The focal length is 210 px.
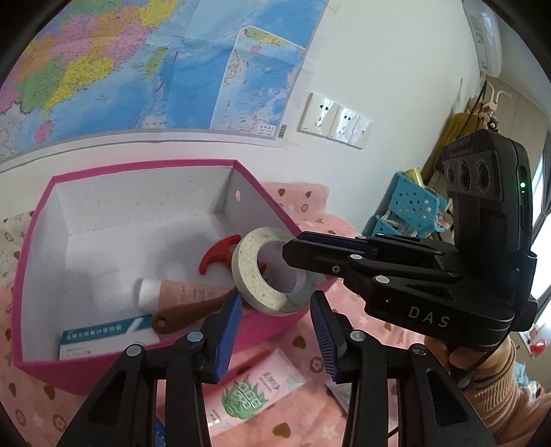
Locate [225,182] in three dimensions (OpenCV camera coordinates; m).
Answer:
(-0.083, -0.097, 0.332)

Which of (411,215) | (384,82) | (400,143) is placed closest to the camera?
(384,82)

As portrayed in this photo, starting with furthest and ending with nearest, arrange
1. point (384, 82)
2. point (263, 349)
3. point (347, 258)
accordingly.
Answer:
point (384, 82), point (263, 349), point (347, 258)

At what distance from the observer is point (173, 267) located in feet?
0.84

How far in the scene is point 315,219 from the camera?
19.29 inches

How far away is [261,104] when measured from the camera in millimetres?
301

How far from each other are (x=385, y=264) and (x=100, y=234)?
1.157 ft

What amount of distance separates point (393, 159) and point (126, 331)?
84.7 centimetres

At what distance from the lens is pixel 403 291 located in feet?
0.25

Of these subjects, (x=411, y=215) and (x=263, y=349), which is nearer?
(x=263, y=349)

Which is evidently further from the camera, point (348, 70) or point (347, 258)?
point (348, 70)

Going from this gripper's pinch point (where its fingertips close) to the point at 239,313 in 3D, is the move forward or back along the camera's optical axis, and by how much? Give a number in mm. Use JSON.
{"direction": "back", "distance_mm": 20}

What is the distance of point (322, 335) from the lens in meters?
0.09

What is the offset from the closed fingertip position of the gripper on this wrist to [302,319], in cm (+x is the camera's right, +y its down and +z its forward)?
(3.6, 6.9, 13.9)

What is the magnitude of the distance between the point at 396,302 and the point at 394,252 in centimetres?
7.2

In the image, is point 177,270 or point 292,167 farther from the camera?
point 292,167

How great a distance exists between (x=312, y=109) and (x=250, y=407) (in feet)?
1.53

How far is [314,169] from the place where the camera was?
18.88 inches

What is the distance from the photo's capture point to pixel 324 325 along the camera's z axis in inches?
3.32

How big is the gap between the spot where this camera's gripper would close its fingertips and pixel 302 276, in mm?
23

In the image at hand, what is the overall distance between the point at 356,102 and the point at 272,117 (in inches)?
9.02

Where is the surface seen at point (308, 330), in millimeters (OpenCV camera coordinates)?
(42, 116, 258)

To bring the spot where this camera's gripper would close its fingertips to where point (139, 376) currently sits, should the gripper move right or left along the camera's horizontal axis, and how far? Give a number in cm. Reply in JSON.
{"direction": "left", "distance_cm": 4.8}

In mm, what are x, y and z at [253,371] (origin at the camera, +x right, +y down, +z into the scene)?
(-22, 127, 180)

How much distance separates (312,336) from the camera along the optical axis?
9.96 inches

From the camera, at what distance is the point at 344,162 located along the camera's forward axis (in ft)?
1.71

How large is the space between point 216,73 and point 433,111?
2.973 feet
